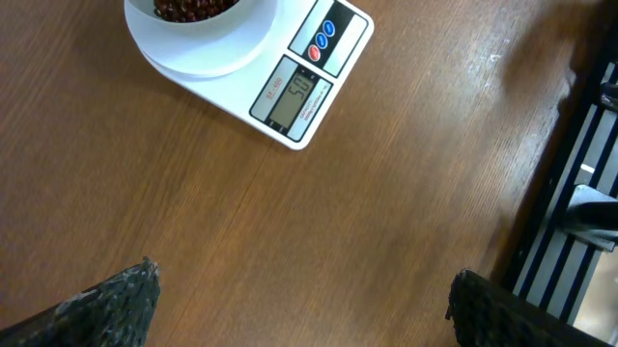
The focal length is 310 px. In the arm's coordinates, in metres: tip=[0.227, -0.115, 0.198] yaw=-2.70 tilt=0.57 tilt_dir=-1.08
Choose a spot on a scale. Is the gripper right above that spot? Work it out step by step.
Scale: pixel (241, 94)
Going straight down, the gripper lands at: (314, 233)
Gap right in the image ≈ -0.069 m
Gap up in the image ≈ 0.128 m
Image right, in the arm's axes = (cos(yaw), sin(yaw)) = (cos(-2.70), sin(-2.70)) = (-0.904, -0.427)
Image up, in the arm's axes = (-sin(yaw), cos(yaw)) = (0.427, -0.904)
Move = gap right · image right + gap up · image up = -0.069 · (-0.904, -0.427) + 0.128 · (0.427, -0.904) = (0.117, -0.086) m
New position = tip + move = (0.227, -0.115) + (0.117, -0.086) = (0.344, -0.201) m
Distance to move = √(0.117² + (-0.086)²) = 0.145 m
Lined up (within 0.02 m)? 0.145 ≥ 0.02, so no
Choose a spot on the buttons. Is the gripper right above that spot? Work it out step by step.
Buttons: pixel (322, 39)
Going straight down, the gripper lands at: (314, 233)
Gap right in the image ≈ 0.005 m
Gap up in the image ≈ 0.187 m
Image right, in the arm's axes = (cos(yaw), sin(yaw)) = (cos(-2.70), sin(-2.70)) = (-0.904, -0.427)
Image up, in the arm's axes = (-sin(yaw), cos(yaw)) = (0.427, -0.904)
Move = gap right · image right + gap up · image up = 0.005 · (-0.904, -0.427) + 0.187 · (0.427, -0.904) = (0.075, -0.171) m
New position = tip + move = (0.227, -0.115) + (0.075, -0.171) = (0.302, -0.286) m
Distance to move = √(0.075² + (-0.171)²) = 0.187 m
Lined up (within 0.02 m)? 0.187 ≥ 0.02, so no
